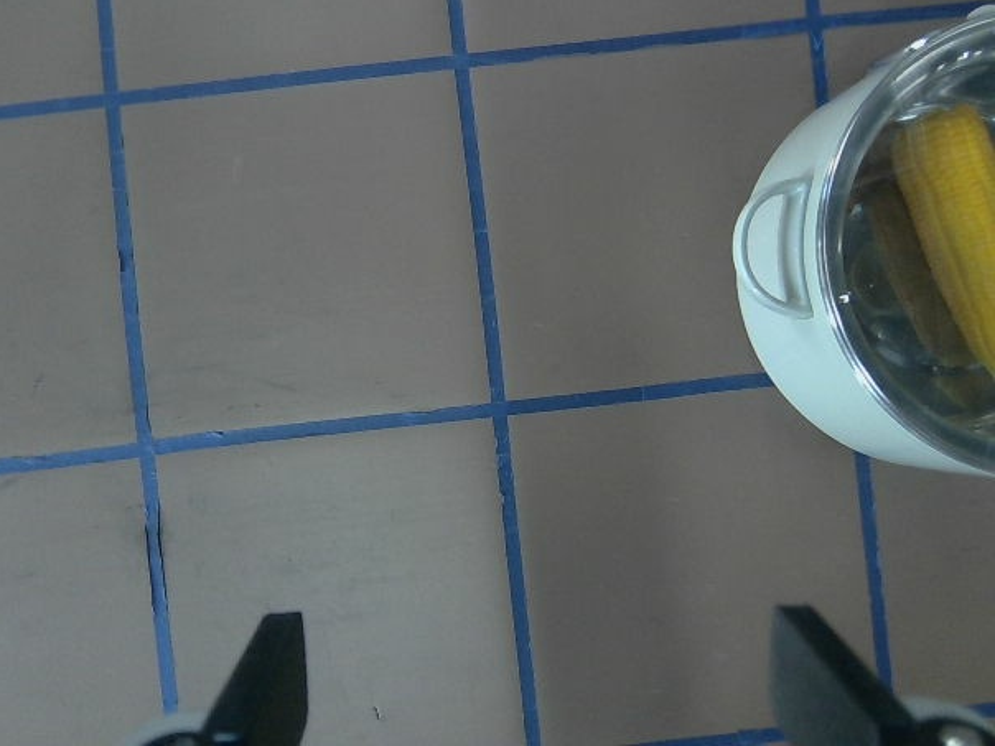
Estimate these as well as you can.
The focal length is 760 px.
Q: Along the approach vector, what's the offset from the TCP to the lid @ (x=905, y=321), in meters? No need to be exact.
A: 0.31
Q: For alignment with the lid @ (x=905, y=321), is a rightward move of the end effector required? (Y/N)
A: Y
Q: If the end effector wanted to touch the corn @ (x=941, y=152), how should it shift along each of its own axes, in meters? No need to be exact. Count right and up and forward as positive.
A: [0.25, 0.14, 0.28]
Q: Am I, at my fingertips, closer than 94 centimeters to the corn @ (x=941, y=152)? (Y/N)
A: Y
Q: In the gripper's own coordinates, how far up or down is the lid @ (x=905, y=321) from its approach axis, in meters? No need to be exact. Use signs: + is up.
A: 0.04
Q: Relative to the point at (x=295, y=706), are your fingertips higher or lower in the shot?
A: higher
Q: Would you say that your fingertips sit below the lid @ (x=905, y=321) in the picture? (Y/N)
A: Y
